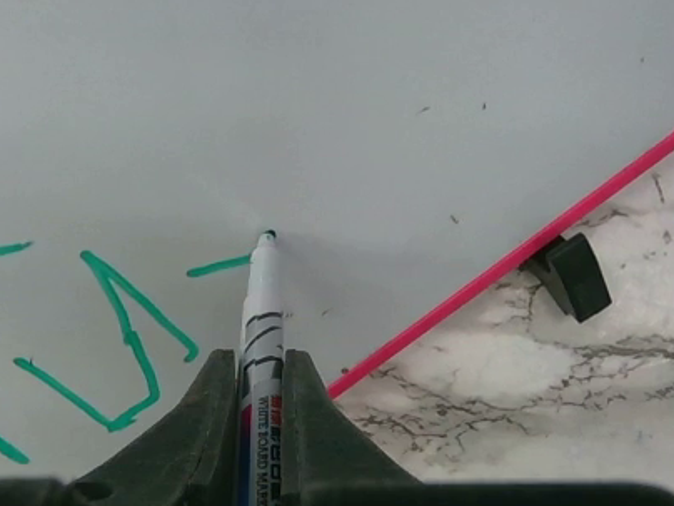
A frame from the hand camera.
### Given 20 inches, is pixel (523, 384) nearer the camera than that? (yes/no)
Yes

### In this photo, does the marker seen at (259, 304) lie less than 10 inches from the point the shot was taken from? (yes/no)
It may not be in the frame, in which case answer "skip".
Yes

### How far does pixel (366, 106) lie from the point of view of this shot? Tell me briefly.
It's roughly 6.9 inches from the lens.

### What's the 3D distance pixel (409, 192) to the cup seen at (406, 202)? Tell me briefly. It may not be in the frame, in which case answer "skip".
skip

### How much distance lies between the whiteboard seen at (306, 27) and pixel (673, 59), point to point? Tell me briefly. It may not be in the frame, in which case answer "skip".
Around 4.5 inches.

